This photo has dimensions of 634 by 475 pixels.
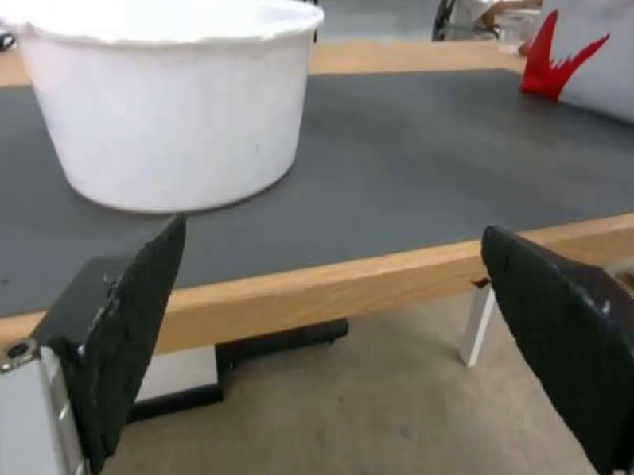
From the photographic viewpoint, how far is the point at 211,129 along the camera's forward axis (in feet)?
0.82

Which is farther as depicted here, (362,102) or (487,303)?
(487,303)

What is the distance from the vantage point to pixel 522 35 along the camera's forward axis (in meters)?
0.85

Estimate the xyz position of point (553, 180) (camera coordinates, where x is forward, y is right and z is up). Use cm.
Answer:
(36.1, 21.6, 3.9)

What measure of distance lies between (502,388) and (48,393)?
136.7cm

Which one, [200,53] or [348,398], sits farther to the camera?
[348,398]

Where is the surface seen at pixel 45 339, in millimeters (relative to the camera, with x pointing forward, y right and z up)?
(78, -57, -16)

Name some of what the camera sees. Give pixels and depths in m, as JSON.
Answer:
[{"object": "bowl", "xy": [160, 94], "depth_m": 0.226}]

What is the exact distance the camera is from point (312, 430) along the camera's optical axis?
3.556 feet

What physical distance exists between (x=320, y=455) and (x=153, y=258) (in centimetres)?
102.3

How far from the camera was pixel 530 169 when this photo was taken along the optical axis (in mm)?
375

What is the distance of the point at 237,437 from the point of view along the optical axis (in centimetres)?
105.3

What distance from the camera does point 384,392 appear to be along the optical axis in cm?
119.0

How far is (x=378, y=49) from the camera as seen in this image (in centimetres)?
80.4

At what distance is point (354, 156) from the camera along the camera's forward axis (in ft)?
1.22

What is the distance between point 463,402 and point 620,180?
924mm

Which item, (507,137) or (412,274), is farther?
(507,137)

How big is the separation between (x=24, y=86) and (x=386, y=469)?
0.98 meters
